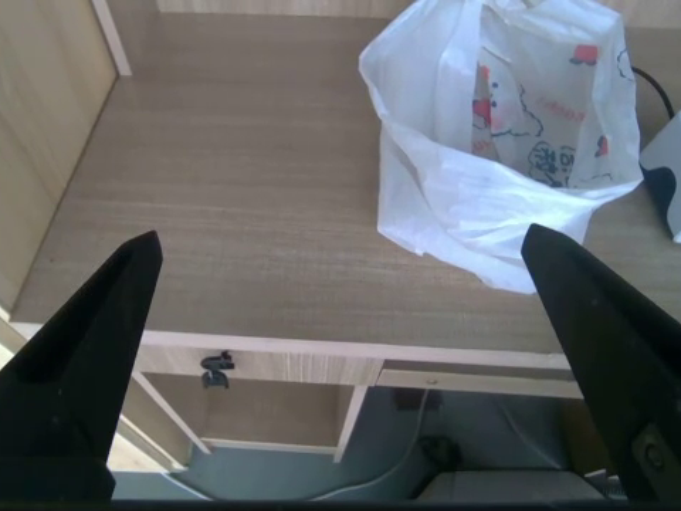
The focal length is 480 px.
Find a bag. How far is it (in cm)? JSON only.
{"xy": [500, 78], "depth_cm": 50.1}
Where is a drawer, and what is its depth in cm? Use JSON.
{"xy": [304, 368], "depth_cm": 45.4}
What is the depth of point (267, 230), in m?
0.420
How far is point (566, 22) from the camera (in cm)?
45.0
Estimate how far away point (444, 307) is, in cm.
37.7
